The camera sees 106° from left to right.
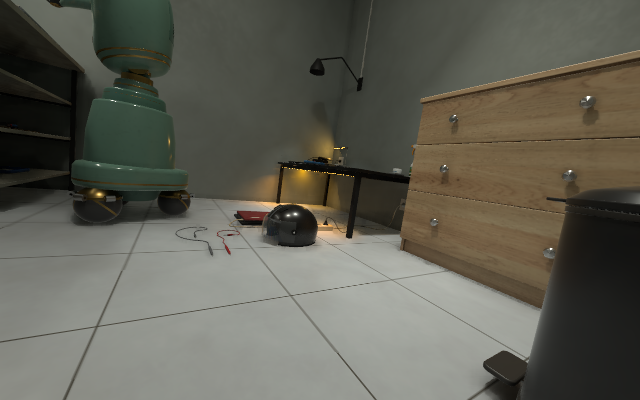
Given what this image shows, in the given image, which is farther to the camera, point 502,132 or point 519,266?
point 502,132

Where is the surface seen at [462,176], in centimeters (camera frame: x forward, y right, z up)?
(101.7, 60.0, 9.9)

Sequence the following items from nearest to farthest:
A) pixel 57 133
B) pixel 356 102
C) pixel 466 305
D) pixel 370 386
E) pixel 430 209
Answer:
pixel 370 386 → pixel 466 305 → pixel 430 209 → pixel 57 133 → pixel 356 102

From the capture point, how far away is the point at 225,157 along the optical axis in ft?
6.876

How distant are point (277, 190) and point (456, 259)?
1.716 meters

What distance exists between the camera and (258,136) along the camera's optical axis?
7.250 ft

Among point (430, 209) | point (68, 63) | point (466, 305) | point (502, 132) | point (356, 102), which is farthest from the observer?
point (356, 102)

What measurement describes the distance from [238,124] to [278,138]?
1.247ft

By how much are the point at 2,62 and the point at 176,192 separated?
51.88 inches

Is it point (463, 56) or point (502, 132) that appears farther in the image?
point (463, 56)

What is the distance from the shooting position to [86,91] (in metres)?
1.595

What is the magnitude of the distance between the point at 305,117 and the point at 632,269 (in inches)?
93.78

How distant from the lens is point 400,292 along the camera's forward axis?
30.78 inches

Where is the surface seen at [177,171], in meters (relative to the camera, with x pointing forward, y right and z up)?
(1.237, -0.730, 0.146)

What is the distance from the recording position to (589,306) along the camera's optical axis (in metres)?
0.294

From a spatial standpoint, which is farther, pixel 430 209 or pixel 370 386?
pixel 430 209

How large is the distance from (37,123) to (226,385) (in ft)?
6.948

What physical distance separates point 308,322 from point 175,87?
2.017 m

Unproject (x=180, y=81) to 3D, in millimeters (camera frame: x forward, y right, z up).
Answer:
(1845, -1065, 905)

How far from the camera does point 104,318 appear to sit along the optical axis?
481mm

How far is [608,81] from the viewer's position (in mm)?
687

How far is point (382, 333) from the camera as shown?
1.826 feet

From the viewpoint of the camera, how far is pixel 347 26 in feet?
8.159
